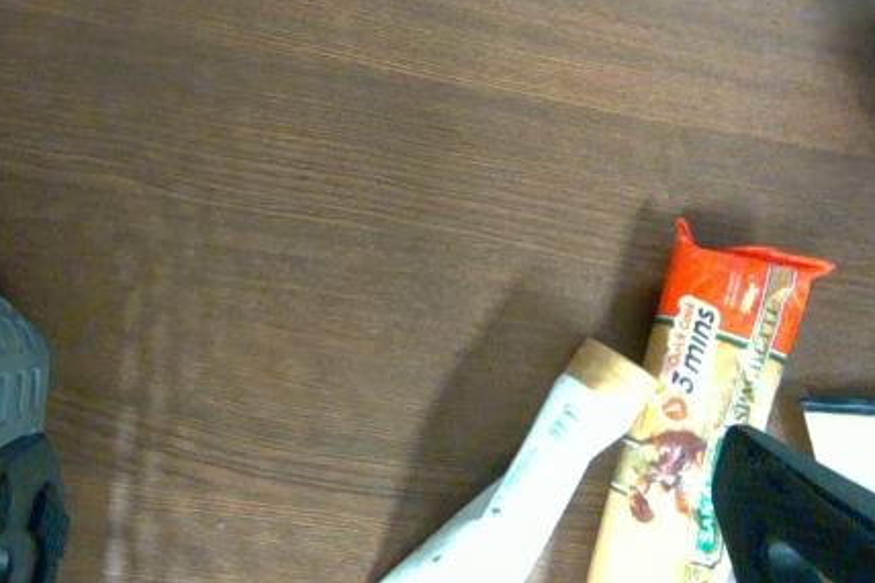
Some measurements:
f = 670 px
How far off is the tube seen at (475,559) from whoever took this picture? Tell me briefly. I'd estimate 37.7 cm.
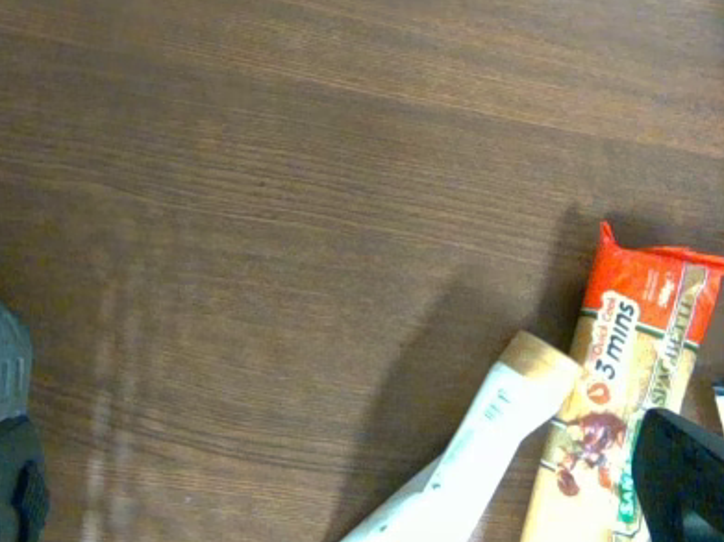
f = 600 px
How far off is the tube seen at (417,529) from whoever took this picture? Tell me briefly. I'd estimate 40.0 cm.
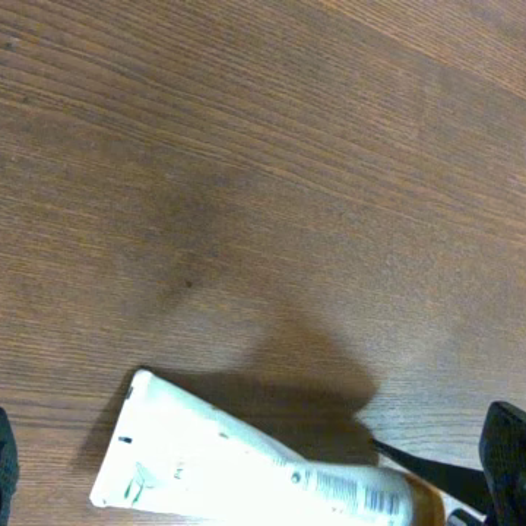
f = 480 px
How far off is the tube seen at (193,465) from whoever took this picture? Tell me briefly. I'd estimate 27.6 cm.
